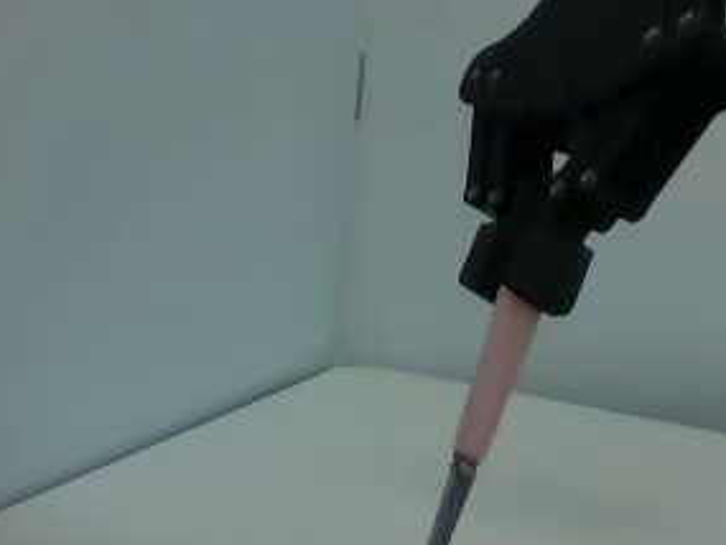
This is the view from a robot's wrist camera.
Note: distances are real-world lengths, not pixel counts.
the spot at pixel (x=98, y=148) / the spot at pixel (x=16, y=401) distance - 124 millimetres.
viewer distance to the spot at pixel (x=294, y=362) - 955 millimetres.
depth of the spot at pixel (x=622, y=513) - 764 millimetres.
the spot at pixel (x=98, y=148) distance to camera - 714 millimetres.
